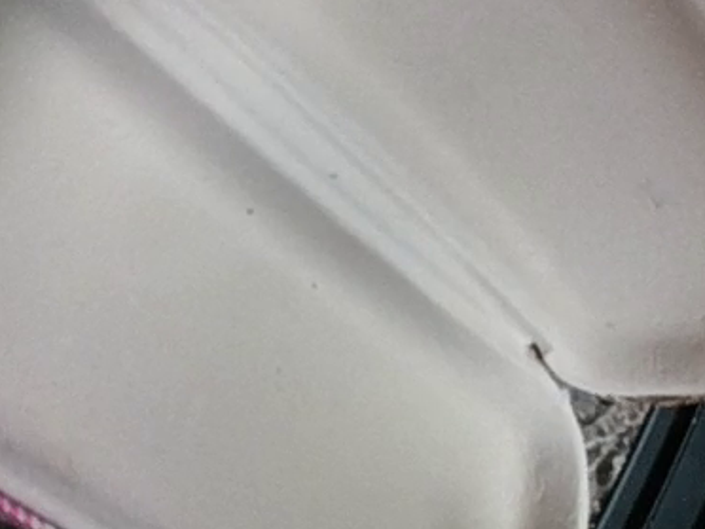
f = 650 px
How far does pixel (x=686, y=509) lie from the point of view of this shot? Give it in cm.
14.8 centimetres or so.
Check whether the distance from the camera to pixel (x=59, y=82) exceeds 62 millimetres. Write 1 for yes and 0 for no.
1
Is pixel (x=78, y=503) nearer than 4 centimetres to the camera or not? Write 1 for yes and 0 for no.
0
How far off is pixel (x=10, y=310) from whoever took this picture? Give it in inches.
Roughly 3.1 inches.
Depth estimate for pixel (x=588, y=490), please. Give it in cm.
It's about 12.8 centimetres away.
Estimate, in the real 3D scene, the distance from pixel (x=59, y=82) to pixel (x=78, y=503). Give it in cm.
I get 5.8 centimetres.
